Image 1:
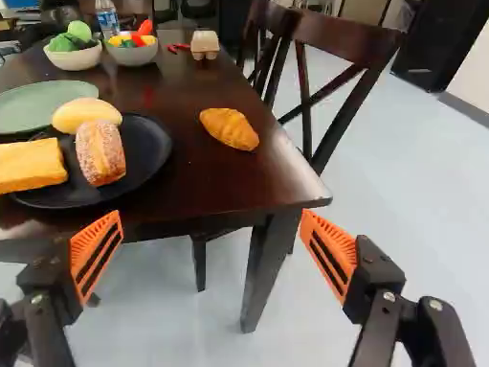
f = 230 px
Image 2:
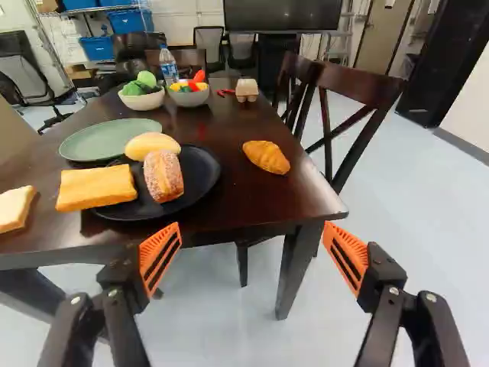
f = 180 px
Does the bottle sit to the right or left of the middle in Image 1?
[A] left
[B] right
[A]

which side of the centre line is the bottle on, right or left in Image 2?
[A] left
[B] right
[A]

